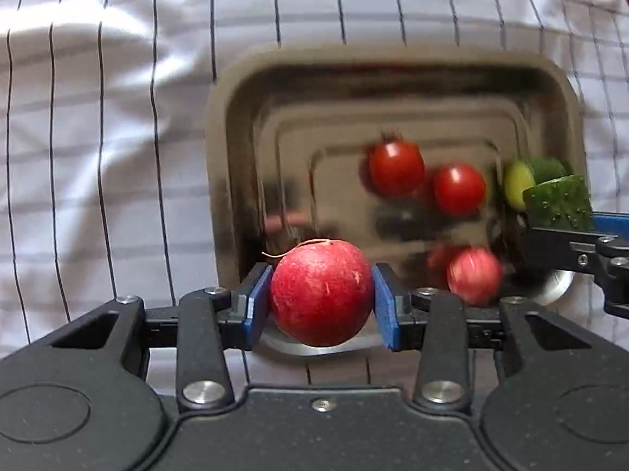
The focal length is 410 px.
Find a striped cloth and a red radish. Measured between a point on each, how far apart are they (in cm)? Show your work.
Striped cloth: at (51, 69), depth ≈ 23.0 cm
Red radish: at (322, 292), depth ≈ 12.9 cm
Difference across the image ≈ 22.4 cm
Depth difference = 23.0 - 12.9 = 10.1 cm
Straight-line distance = √(difference across the image² + depth difference²) = √(22.4² + 10.1²) = 24.6 cm
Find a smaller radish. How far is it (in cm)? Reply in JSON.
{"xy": [476, 275], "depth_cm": 23.6}
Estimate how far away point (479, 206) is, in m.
0.249
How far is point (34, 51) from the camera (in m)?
0.226
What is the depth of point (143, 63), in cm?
23.7
